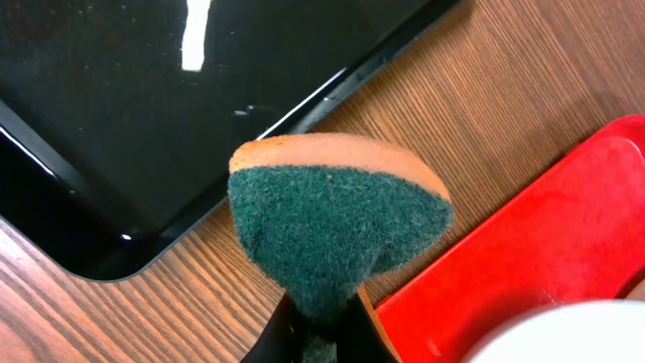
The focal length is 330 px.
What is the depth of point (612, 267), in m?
0.252
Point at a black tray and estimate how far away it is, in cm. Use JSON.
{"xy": [102, 242], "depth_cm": 16.9}
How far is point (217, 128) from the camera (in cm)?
18.2
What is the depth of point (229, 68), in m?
0.178
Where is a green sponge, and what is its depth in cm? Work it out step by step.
Position in the image: (335, 223)
Opposite edges: (258, 263), (381, 172)
Apparent size = √((381 - 258)² + (263 - 172)²) = 153 px
Physical size ≈ 3.4 cm
Distance from the camera = focal length × physical size / apparent size = 330 × 3.4 / 153 = 7.3 cm
